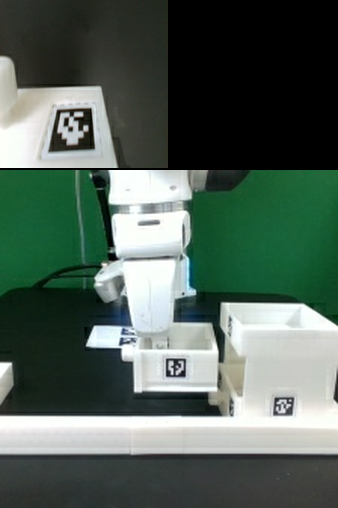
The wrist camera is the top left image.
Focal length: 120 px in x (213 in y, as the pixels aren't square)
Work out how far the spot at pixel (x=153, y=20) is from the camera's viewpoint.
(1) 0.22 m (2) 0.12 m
(2)
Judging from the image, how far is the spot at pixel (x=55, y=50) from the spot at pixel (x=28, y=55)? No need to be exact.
0.03 m.
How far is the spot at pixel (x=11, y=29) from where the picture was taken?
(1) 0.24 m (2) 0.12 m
(2)
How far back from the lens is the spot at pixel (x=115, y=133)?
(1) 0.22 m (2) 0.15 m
(2)
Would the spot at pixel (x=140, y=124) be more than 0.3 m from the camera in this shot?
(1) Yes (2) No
(2)
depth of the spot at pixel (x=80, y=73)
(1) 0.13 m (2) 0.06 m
(1)
